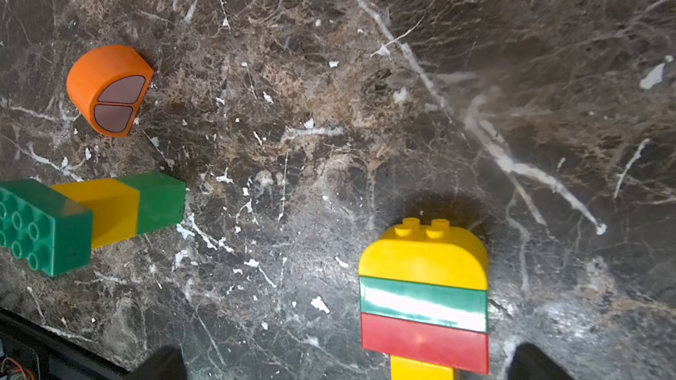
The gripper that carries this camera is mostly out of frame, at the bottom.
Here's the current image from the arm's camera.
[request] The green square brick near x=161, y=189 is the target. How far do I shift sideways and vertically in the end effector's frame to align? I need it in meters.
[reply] 0.139 m left, 0.036 m down
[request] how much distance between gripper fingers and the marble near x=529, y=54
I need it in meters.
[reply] 0.154 m
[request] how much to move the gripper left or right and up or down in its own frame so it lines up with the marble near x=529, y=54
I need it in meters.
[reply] 0.088 m right, 0.060 m up
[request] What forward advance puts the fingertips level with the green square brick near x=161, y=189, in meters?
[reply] 0.155 m
